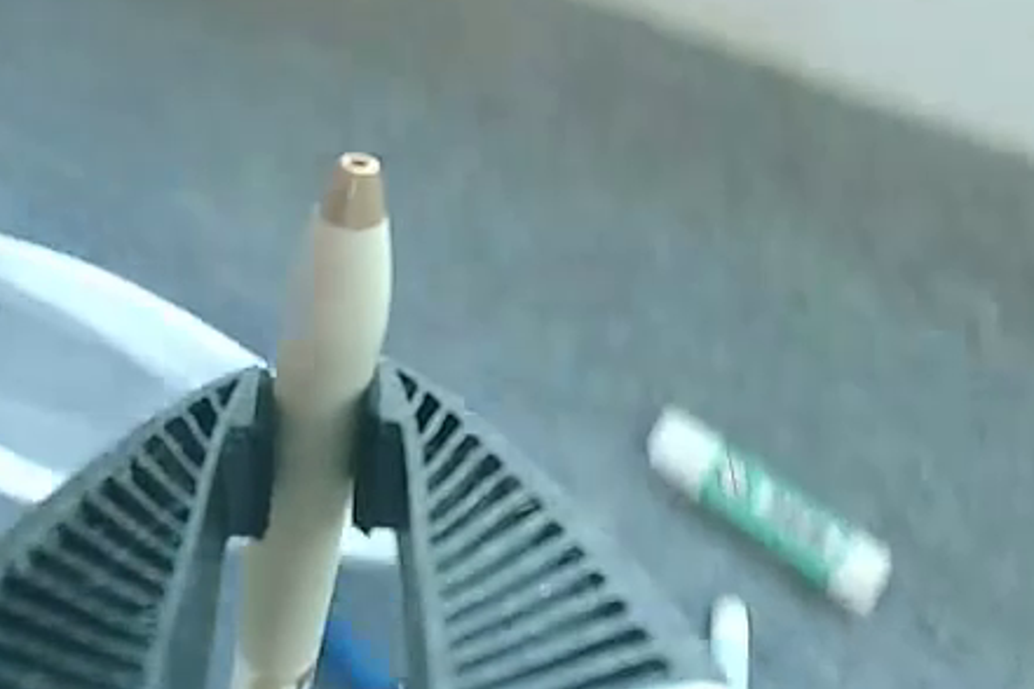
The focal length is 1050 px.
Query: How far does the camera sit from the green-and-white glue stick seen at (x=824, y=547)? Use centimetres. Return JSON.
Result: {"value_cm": 33.9}
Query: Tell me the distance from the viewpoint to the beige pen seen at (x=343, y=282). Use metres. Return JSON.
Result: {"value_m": 0.117}
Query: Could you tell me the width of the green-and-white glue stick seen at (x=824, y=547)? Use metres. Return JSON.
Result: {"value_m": 0.020}
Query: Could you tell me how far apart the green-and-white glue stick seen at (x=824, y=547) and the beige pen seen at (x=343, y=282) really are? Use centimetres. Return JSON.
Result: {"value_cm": 28.5}
